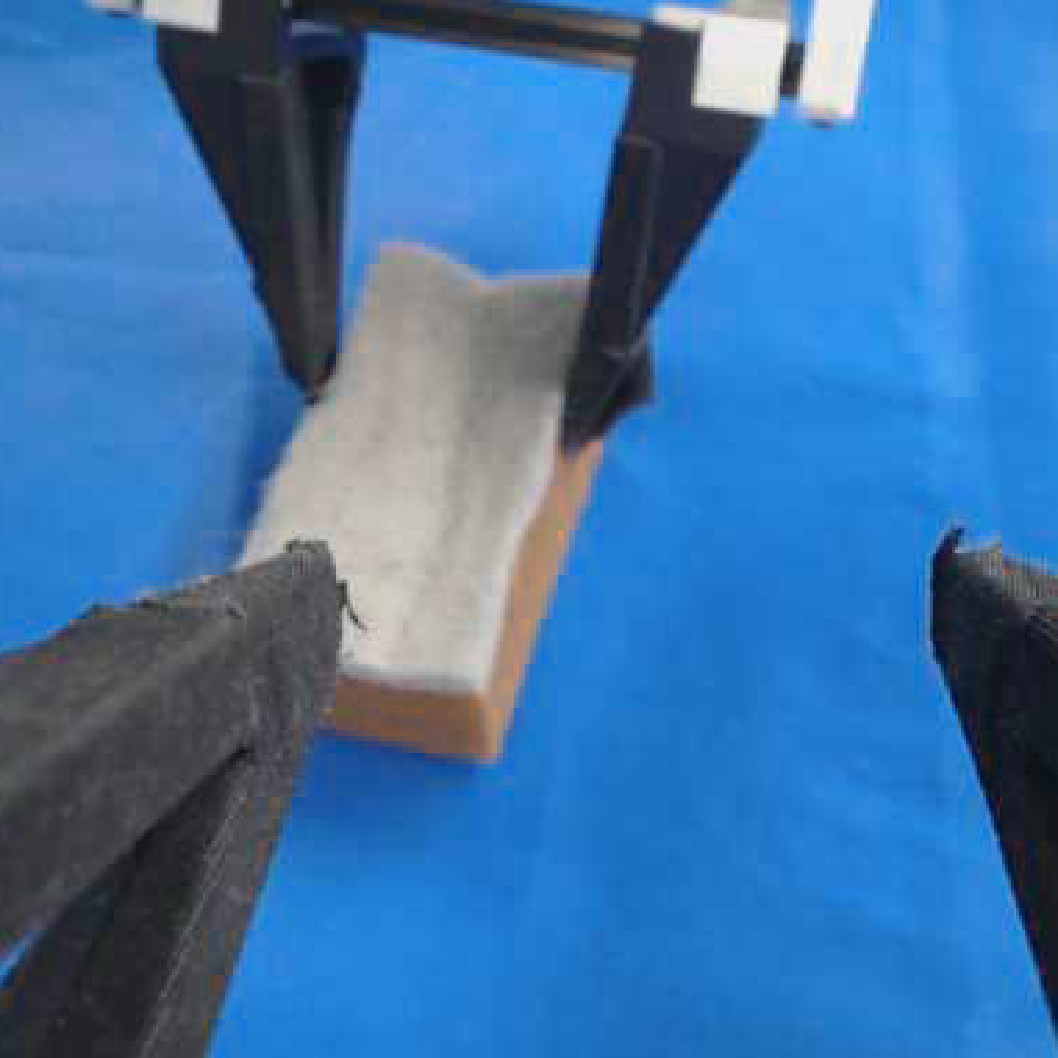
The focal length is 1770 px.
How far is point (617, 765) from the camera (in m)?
0.34
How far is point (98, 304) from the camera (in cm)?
40.1
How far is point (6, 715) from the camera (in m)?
0.11
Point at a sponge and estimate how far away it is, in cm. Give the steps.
Location: (429, 467)
Edges: (345, 732), (498, 283)
Apparent span = √((498 − 345)² + (732 − 283)²) = 474 px
Actual span ≈ 9.9 cm
Depth = focal length × actual span / apparent span = 1770 × 9.9 / 474 = 37.0 cm
